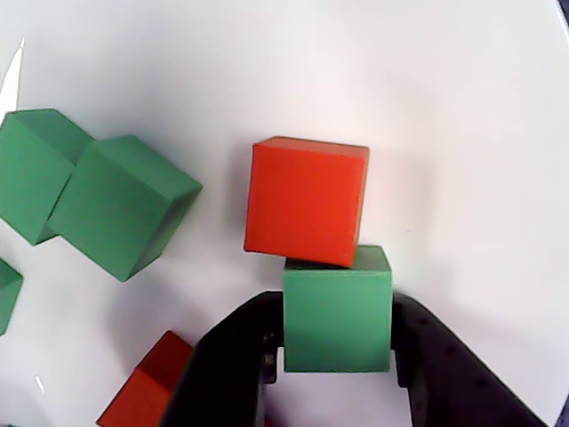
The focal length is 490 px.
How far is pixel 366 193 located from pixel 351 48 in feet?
0.103

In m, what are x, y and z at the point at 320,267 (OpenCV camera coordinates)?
(0.000, 0.010, 0.088)

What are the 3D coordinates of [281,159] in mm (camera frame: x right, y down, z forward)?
(-7, -9, 86)

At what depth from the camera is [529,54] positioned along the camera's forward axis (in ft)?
0.312

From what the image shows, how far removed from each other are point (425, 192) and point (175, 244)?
57 mm

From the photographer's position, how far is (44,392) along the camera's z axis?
4.66 inches

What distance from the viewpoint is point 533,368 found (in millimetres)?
104

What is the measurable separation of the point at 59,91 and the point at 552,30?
12.2 centimetres

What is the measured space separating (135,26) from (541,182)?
0.101m

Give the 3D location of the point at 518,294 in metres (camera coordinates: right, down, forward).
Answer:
(0.046, 0.019, 0.102)

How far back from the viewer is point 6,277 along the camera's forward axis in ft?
0.354

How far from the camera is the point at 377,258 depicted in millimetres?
94

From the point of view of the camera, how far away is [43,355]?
0.117 meters

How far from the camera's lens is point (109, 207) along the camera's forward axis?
89 millimetres

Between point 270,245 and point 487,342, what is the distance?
0.057 metres

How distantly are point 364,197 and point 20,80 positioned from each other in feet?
0.322

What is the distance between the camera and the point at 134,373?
0.091 meters

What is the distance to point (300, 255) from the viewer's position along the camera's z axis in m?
0.087
